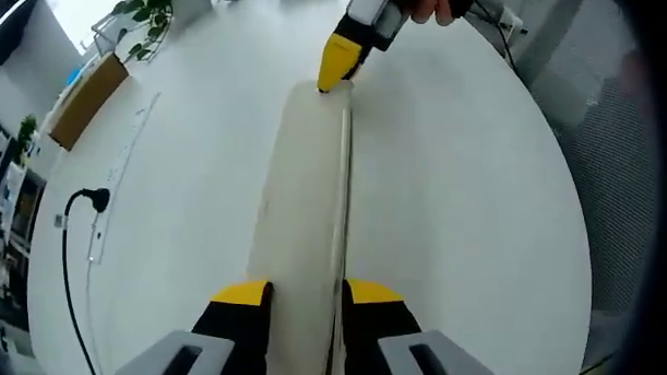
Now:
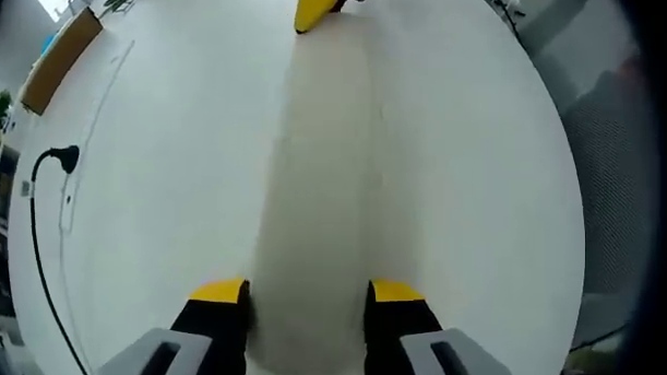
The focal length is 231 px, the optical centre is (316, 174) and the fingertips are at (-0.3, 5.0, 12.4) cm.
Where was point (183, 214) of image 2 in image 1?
[202, 248]
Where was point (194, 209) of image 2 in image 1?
[211, 244]
